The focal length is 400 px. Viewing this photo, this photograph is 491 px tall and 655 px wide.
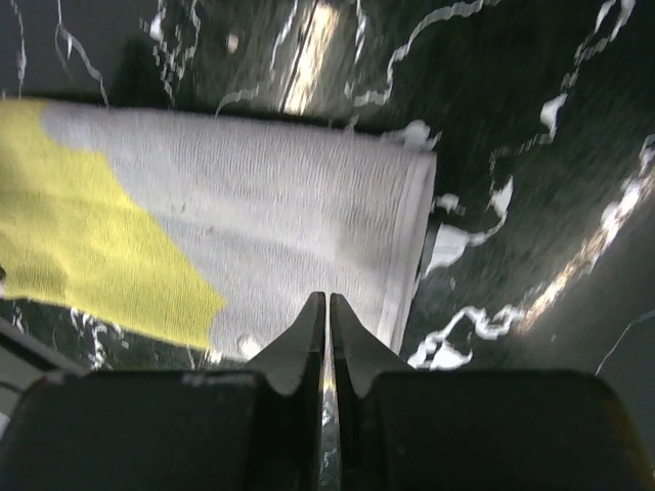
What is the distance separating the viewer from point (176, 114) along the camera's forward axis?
7.29 inches

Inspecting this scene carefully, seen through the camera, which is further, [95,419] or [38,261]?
[38,261]

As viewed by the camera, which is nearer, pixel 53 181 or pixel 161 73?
pixel 161 73

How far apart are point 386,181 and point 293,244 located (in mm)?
52

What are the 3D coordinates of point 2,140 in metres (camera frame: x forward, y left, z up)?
(0.197, 0.164, 0.054)

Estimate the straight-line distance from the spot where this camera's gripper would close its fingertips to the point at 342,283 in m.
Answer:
0.03

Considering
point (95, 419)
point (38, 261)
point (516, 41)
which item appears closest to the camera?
point (95, 419)

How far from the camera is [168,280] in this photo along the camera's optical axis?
21.2 centimetres

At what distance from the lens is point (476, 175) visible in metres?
0.15

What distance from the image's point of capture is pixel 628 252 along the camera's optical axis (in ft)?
0.48

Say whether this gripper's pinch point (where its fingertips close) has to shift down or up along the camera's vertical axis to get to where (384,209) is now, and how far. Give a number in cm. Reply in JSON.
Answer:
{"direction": "up", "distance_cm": 3.5}

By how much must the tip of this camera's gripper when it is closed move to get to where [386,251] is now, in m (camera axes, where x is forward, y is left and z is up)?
(0.014, -0.024, 0.019)

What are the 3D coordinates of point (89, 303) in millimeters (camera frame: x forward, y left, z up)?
(236, 144, -32)

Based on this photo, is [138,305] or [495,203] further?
[138,305]

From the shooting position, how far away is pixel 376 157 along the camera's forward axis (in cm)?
14.9

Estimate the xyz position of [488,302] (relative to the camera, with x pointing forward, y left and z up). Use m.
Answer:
(0.176, -0.069, -0.023)

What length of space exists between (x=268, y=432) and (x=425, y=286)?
0.499 feet

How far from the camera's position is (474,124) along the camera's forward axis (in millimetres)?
145

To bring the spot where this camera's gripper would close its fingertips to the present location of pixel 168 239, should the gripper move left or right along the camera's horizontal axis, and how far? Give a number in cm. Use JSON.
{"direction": "left", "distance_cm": 8.0}

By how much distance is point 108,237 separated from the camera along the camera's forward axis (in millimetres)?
211

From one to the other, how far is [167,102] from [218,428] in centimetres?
18.6

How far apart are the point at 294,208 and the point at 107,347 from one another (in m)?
0.22

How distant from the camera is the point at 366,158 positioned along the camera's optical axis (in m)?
0.15

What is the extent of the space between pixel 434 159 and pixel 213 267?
0.12 metres

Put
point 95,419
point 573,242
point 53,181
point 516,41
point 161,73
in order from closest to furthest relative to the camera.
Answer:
point 95,419 → point 516,41 → point 573,242 → point 161,73 → point 53,181

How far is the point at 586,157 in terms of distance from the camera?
0.452ft

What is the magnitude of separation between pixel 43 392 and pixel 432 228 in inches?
6.00
